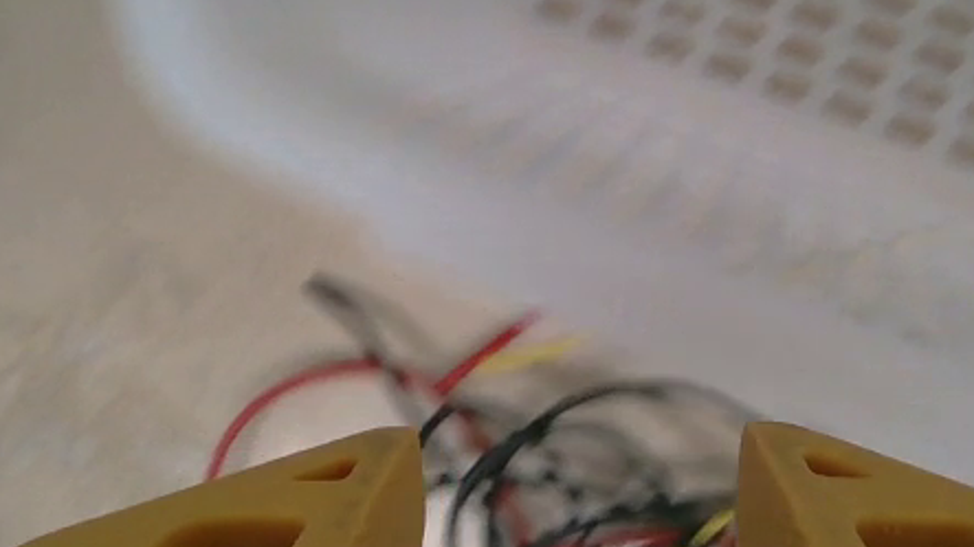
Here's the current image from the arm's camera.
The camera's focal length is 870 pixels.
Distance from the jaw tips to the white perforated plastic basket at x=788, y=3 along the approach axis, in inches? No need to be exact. Roughly 6 inches ahead of the tips.
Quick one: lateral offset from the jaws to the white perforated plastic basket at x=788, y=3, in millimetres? 52 millimetres right.
